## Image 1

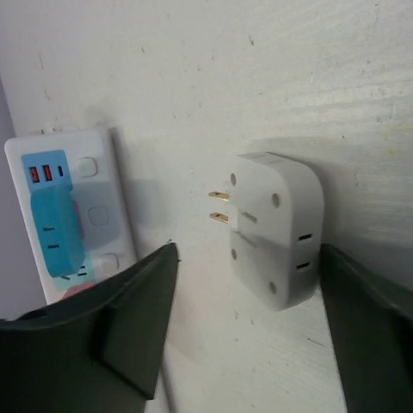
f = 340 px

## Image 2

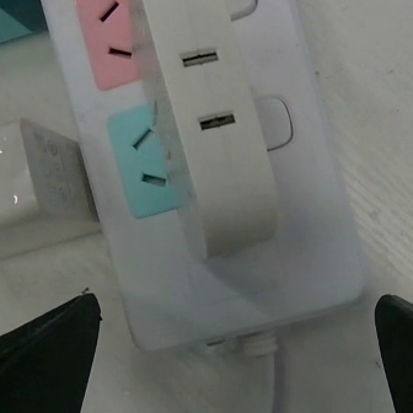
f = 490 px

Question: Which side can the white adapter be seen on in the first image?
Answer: right

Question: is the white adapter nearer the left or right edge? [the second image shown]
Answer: left

